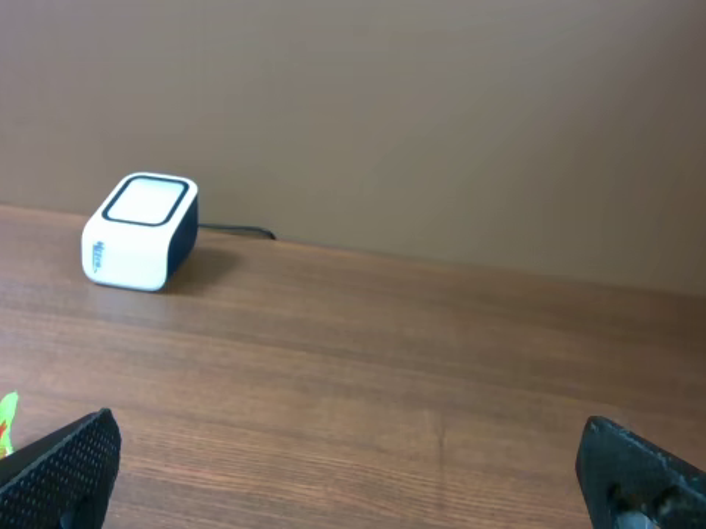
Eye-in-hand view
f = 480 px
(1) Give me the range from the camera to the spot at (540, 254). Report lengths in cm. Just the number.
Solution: 62.3
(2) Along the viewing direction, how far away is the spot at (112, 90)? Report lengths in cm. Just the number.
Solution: 57.2
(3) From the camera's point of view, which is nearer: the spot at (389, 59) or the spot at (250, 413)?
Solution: spot at (250, 413)
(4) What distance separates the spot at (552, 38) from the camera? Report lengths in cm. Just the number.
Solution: 51.4
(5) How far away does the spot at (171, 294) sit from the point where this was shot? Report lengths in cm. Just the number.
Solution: 48.6
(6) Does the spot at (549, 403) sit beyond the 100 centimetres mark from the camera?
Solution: No
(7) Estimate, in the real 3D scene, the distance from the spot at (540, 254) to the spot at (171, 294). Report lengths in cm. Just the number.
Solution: 45.4
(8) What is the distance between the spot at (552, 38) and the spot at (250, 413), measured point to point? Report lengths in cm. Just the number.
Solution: 48.6
